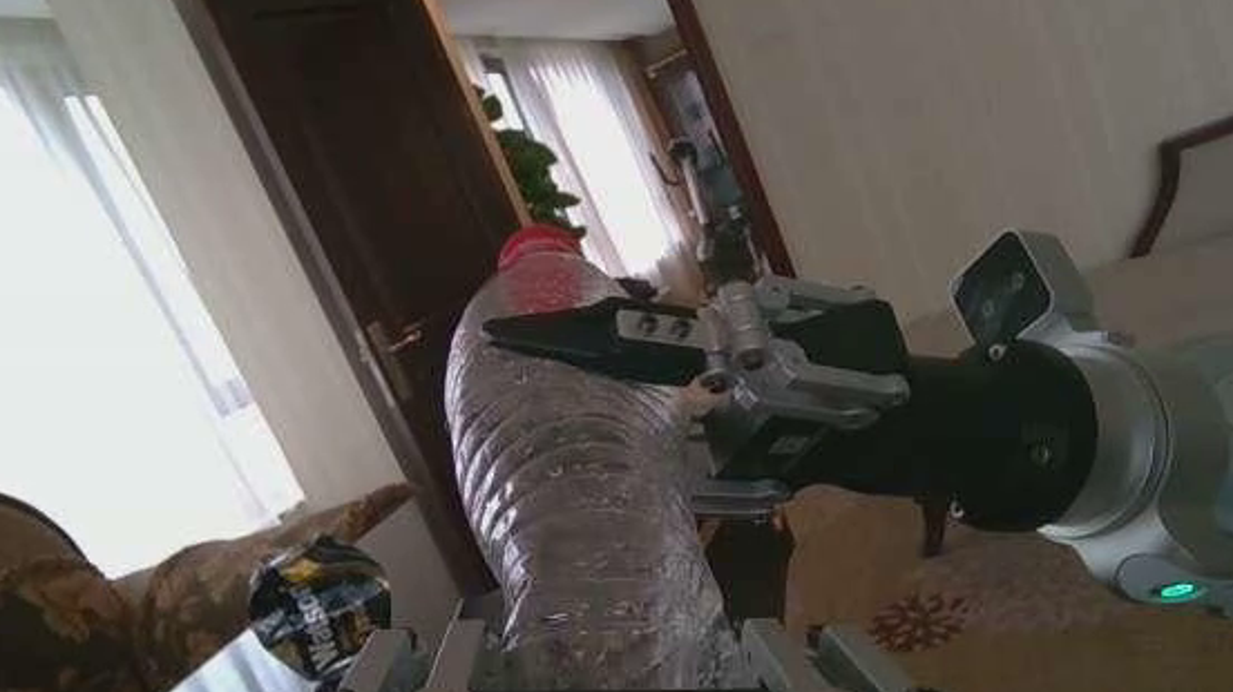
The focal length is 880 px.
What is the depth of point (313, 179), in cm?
232.2
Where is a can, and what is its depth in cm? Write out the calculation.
Pixel: (322, 606)
Edges: (268, 650), (367, 556)
Size in pixels = sqrt((367 - 268)^2 + (650 - 556)^2) = 137 px
Actual size: about 9.7 cm
Distance from the camera = focal length * actual size / size in pixels = 880 * 9.7 / 137 = 62.3 cm
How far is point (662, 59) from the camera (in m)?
5.049
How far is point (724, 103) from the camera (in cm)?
245.2
